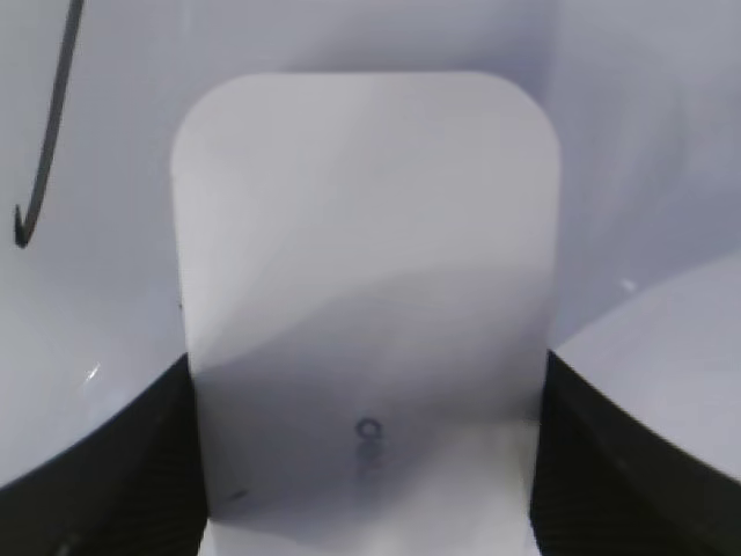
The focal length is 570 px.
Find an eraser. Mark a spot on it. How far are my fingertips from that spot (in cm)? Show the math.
Where the fingertips would meet: pixel (367, 376), depth ≈ 12.1 cm
Eraser: pixel (365, 232), depth ≈ 9.4 cm
Ahead = object depth - fingertip depth = 9.4 - 12.1 = -2.7 cm
Right of the fingertips ≈ 0.0 cm
Down from the fingertips ≈ -3.0 cm
Straight-line distance = √(ahead² + right² + down²) = √((-2.7)² + 0.0² + (-3.0)²) = 4.0 cm
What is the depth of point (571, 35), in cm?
11.6
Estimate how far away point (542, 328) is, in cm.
9.8
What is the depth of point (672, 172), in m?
0.129
